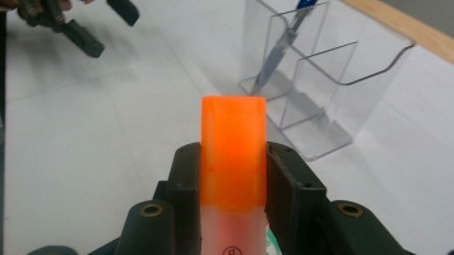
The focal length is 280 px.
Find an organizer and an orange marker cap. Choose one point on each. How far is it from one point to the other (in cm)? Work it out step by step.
Organizer: at (323, 89), depth ~ 19.2 cm
Orange marker cap: at (232, 185), depth ~ 9.5 cm
Difference in the image plane ~ 9.0 cm
Depth difference = 19.2 - 9.5 = 9.7 cm
Straight-line distance = sqrt(difference in the image plane**2 + depth difference**2) = sqrt(9.0**2 + 9.7**2) = 13.2 cm
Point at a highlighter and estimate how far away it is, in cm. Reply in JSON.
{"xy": [232, 166], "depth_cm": 9.5}
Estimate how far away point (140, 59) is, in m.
0.35
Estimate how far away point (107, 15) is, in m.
0.41
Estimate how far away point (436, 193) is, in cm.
22.7
